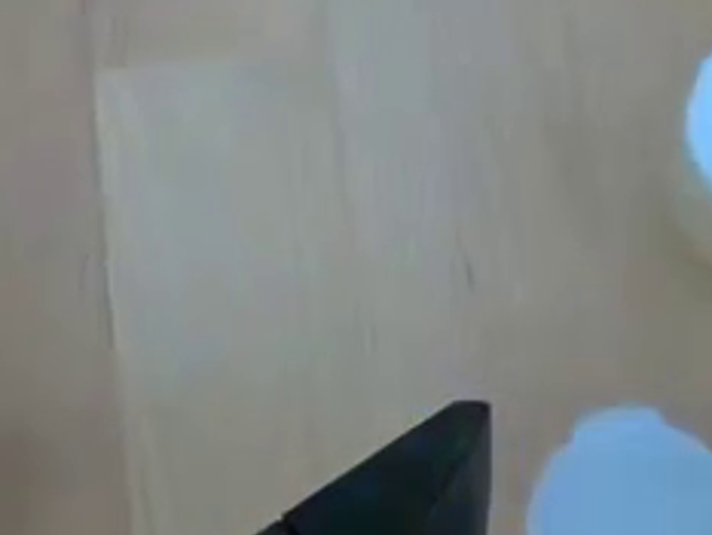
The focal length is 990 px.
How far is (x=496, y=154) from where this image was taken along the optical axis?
7.39 inches

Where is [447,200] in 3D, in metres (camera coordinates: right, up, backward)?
(0.018, 0.013, -0.189)

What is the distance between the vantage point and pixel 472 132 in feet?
0.621

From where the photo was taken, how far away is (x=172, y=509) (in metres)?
0.193

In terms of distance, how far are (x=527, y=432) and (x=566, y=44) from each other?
0.074 metres

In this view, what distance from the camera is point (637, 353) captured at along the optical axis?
17.6 centimetres

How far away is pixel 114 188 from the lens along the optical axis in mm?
205

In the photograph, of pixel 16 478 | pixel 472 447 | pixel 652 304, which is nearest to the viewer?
pixel 472 447

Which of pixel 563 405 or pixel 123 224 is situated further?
pixel 123 224

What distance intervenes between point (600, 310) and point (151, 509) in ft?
0.297

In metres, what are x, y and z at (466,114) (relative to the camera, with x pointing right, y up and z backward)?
(0.021, 0.029, -0.190)

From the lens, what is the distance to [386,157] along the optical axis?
0.193 metres

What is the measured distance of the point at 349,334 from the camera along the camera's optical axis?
19.0 centimetres

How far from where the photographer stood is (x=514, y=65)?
0.621ft

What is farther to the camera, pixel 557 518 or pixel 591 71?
pixel 591 71

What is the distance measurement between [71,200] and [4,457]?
5.0cm

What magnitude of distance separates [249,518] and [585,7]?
0.115 meters

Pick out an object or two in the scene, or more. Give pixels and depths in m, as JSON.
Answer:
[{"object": "white-capped bottle", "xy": [637, 524], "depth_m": 0.109}]
